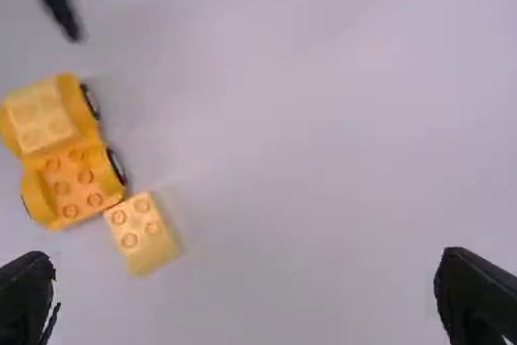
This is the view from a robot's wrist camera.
Confirm or deny: the small yellow brick at pixel x=142, y=233 is wider than 8.6 cm.
A. No
B. Yes
A
I'm curious how long the small yellow brick at pixel x=142, y=233 is.
A. 2 cm
B. 8 cm
C. 5 cm
D. 3 cm
C
I'd like the distance from the camera to the small yellow brick at pixel x=142, y=233.
A. 26 cm
B. 4 cm
C. 13 cm
D. 7 cm
A
Length of the straight line joining the car at pixel x=68, y=171 and the small yellow brick at pixel x=142, y=233?
A. 9 cm
B. 13 cm
C. 20 cm
D. 6 cm
D
